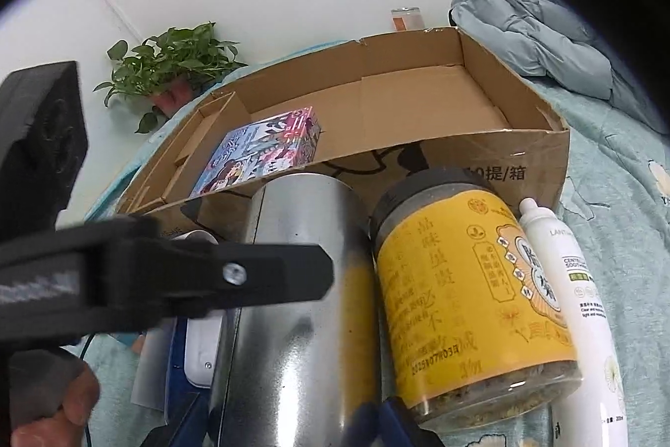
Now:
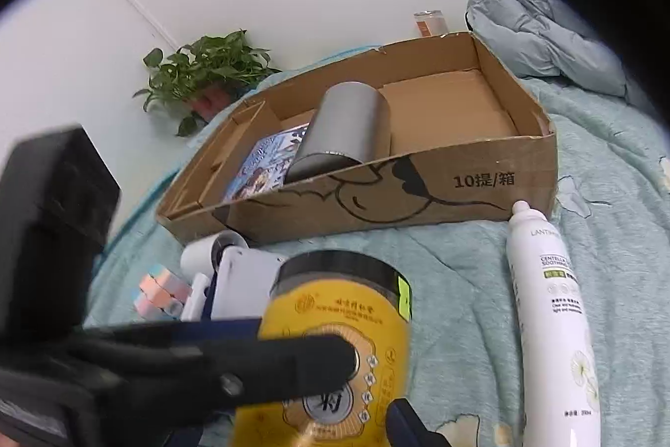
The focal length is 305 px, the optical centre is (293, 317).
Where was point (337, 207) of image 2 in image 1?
hidden
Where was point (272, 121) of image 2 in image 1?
[242, 113]
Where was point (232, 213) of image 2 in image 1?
[204, 207]
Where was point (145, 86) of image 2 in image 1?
[108, 80]
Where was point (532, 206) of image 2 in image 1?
[540, 204]
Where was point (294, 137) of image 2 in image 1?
[269, 127]
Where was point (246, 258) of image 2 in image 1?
hidden
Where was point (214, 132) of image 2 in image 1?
[179, 125]
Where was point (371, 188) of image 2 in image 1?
[371, 177]
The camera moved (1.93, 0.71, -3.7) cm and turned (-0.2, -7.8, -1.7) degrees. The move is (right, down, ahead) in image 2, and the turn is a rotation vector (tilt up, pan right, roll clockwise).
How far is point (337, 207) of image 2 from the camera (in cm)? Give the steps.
Match in image 1: hidden, so can't triangulate
Depth by eye ≈ 24.6 cm
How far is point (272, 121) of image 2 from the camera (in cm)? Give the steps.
Match in image 1: (242, 113)
Lens distortion: too large to triangulate
Depth by eye ≈ 44.9 cm
